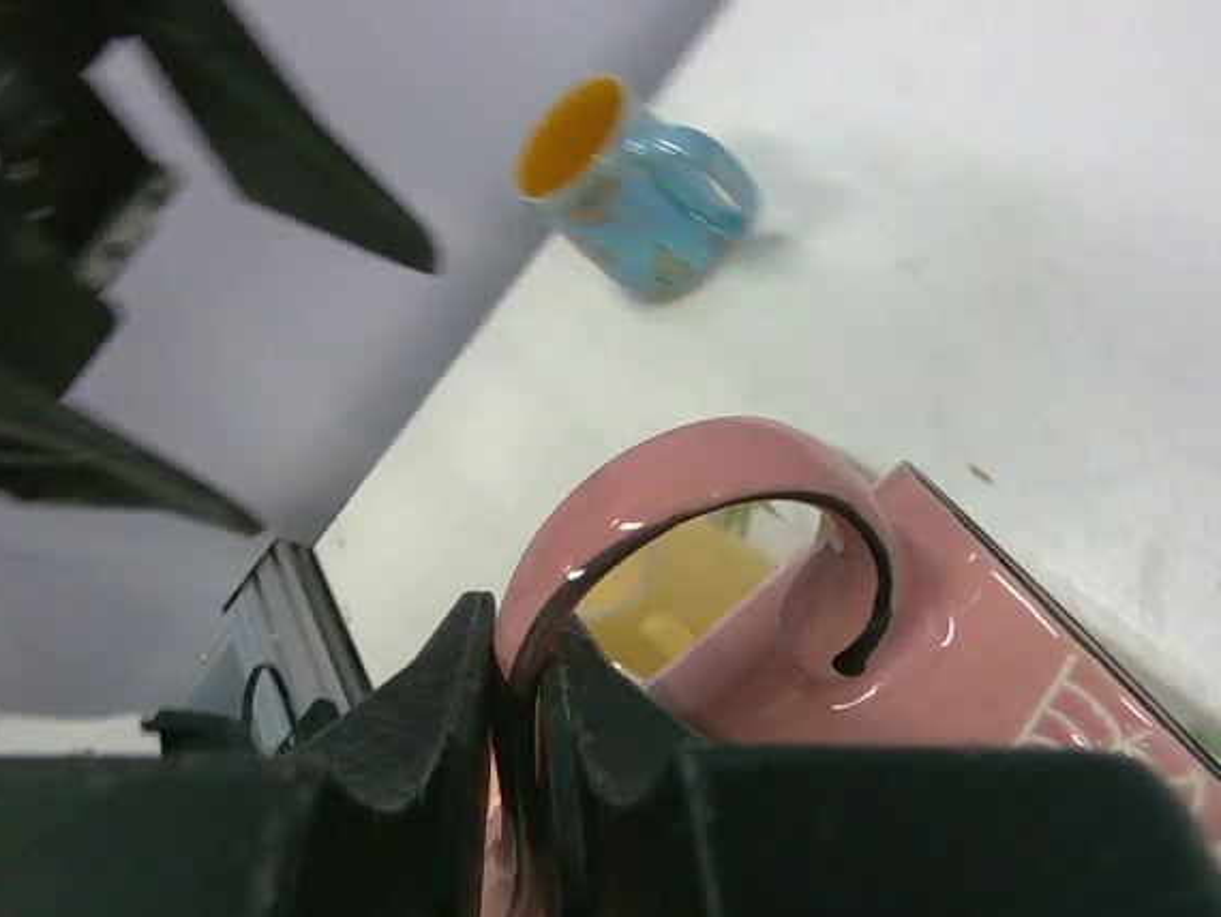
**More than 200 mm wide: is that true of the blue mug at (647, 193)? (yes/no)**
No

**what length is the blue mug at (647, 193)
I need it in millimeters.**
Approx. 135 mm

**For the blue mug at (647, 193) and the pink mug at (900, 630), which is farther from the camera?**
The blue mug

